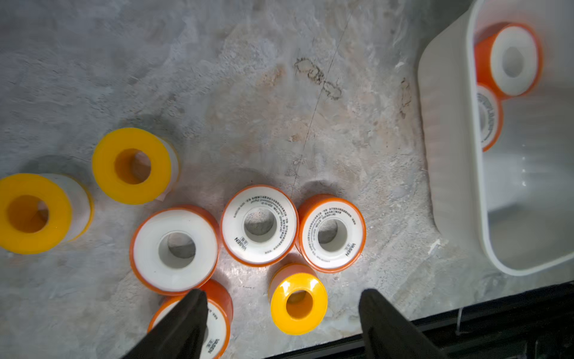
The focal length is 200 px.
Prompt: Would moving the gripper 30 cm in its pointing direction leave it still before the white storage box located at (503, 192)? Return a boolean.
Response: False

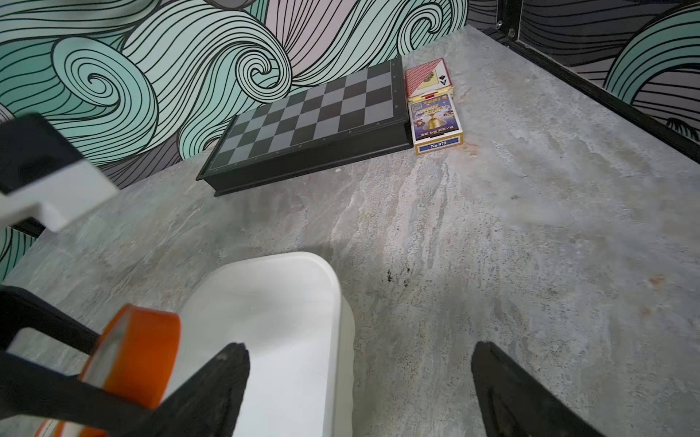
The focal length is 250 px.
Prompt: Would moving the gripper 20 cm in its pointing direction leave it still before the chessboard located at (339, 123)? Return a boolean.
Response: True

